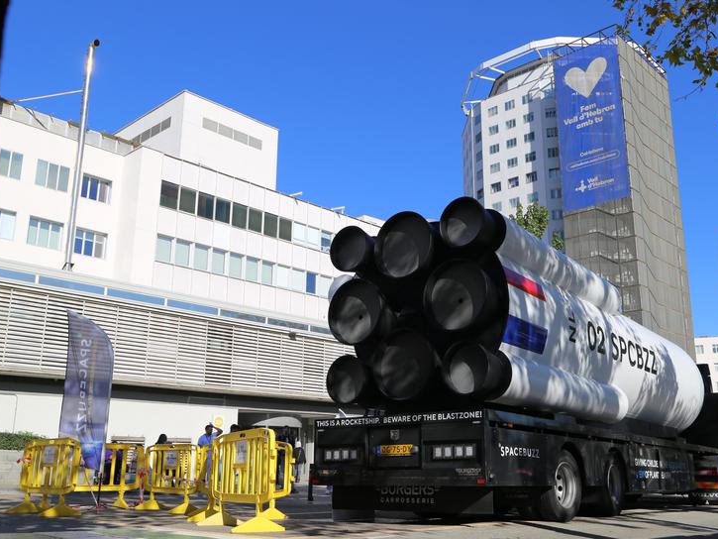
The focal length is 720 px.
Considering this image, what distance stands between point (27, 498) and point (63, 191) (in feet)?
78.4

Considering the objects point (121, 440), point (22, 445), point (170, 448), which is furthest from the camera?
point (121, 440)

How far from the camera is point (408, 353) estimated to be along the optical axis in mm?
9604

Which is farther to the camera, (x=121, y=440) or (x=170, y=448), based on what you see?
(x=121, y=440)

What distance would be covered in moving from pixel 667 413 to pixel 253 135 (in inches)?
1486

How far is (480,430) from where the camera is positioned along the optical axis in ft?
27.7

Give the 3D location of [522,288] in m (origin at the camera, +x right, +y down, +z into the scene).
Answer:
(2.21, 0.26, 9.71)

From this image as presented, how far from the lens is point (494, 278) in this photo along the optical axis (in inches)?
367

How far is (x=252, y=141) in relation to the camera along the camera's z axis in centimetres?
4778

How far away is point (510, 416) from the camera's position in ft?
29.4

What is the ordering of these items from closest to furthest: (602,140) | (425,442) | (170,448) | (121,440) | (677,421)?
(425,442) < (170,448) < (677,421) < (121,440) < (602,140)

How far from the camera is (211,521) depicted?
978cm

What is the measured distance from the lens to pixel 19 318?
2316 cm

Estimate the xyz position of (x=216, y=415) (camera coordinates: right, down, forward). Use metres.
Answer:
(-5.64, 5.78, 28.49)

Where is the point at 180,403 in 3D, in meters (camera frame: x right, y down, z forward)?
(-6.80, 5.12, 27.48)

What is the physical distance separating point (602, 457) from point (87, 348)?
28.2 ft

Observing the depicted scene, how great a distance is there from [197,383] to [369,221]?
22.0 meters

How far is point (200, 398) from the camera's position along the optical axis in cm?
2824

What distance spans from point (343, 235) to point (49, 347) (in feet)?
54.6

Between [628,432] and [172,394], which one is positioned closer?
[628,432]

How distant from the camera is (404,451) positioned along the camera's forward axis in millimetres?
9136

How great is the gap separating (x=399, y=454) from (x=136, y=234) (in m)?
26.9

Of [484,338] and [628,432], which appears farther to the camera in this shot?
[628,432]
